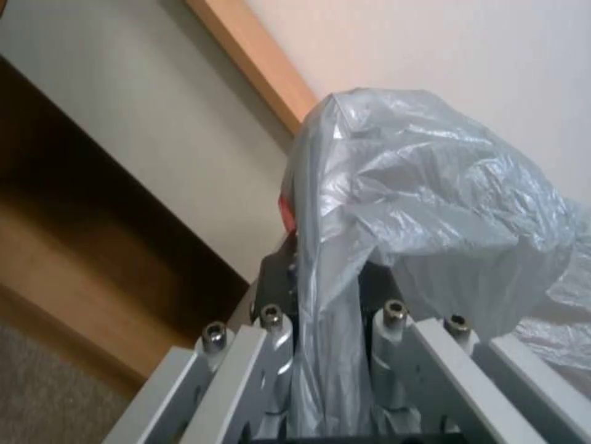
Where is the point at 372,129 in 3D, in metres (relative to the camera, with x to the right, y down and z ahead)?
(0.040, -0.038, 0.154)

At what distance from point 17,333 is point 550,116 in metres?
0.865

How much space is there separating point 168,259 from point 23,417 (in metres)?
0.287

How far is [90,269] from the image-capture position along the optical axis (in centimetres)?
49.0

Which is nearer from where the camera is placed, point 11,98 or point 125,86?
point 125,86

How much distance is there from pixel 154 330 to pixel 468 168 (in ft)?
1.712

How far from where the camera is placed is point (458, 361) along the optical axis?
7.4cm

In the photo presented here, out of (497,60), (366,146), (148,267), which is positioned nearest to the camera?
(366,146)

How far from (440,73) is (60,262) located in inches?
24.82

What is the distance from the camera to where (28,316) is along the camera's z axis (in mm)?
417

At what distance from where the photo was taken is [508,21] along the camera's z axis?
0.428 metres

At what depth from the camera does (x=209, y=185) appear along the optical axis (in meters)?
0.300

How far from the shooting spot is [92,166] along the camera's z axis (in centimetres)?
59.6

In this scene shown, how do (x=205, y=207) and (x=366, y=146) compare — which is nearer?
(x=366, y=146)

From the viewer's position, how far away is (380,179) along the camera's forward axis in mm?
154

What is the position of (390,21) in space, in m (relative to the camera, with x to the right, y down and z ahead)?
(0.142, -0.230, 0.441)

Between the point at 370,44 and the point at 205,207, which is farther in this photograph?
the point at 370,44

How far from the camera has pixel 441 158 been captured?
16.0 centimetres

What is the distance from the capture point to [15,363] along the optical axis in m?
0.413

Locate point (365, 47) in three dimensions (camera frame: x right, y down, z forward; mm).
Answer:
(110, -210, 461)

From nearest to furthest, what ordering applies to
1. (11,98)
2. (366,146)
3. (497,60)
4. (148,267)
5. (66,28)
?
(366,146), (66,28), (11,98), (497,60), (148,267)

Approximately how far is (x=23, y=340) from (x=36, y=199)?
16.8cm

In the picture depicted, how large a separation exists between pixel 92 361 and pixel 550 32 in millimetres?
783
